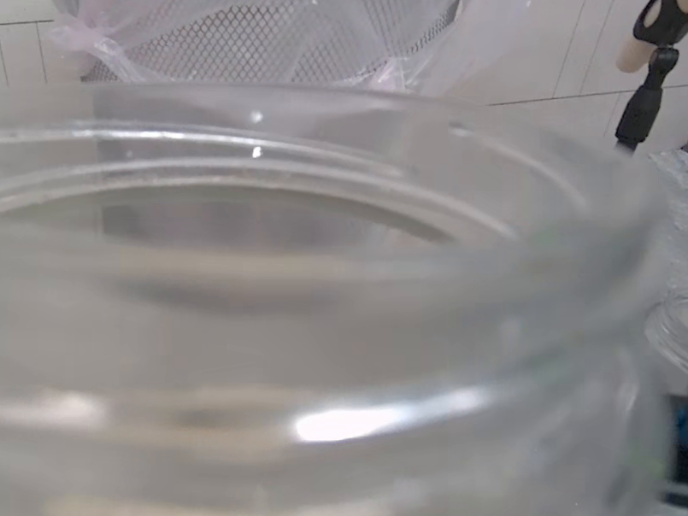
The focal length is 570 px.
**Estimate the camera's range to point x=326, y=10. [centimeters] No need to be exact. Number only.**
28

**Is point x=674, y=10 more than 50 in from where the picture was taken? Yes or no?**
No.

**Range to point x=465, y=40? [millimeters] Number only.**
341

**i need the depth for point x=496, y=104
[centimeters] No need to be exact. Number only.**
78

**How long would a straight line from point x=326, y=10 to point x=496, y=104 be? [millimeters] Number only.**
536

